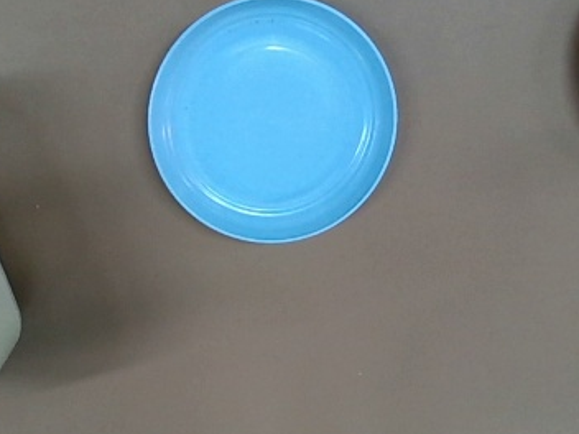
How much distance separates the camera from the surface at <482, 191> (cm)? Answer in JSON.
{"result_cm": 57.3}
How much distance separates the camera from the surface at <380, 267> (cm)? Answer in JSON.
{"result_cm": 58.3}
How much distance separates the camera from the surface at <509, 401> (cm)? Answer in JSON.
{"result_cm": 64.3}
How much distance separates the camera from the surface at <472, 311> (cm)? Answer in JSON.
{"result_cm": 60.8}
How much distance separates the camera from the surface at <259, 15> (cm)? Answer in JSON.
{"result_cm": 49.3}
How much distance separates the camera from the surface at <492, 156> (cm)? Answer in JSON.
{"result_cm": 56.4}
